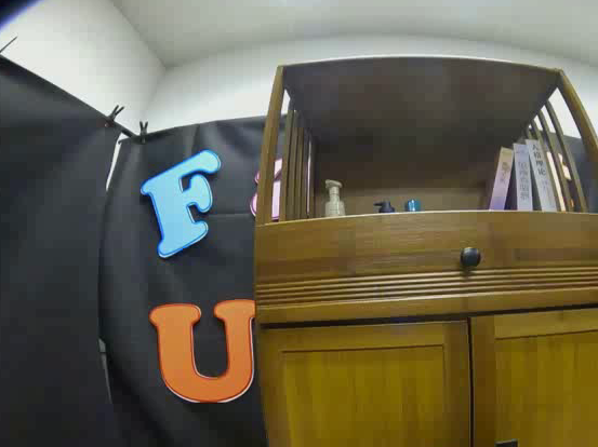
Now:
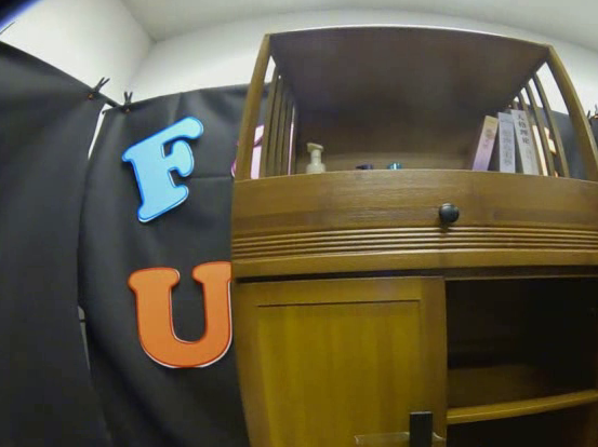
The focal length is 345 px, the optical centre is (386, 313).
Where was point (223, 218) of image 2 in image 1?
[243, 256]
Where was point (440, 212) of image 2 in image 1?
[462, 255]
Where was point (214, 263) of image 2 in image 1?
[236, 301]
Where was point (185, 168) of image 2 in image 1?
[204, 204]
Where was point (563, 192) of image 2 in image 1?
[581, 228]
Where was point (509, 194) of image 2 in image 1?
[528, 234]
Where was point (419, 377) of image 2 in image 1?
[442, 418]
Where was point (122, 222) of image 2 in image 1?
[142, 257]
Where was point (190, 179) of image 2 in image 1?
[210, 215]
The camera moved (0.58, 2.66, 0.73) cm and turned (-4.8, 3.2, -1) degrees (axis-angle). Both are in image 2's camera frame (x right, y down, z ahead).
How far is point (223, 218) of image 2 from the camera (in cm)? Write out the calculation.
Same point in image 1: (243, 256)
Lens distortion: too large to triangulate
Depth ≈ 76.2 cm
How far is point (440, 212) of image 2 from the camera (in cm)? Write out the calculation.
Same point in image 1: (462, 255)
Lens distortion: too large to triangulate
Depth ≈ 39.4 cm
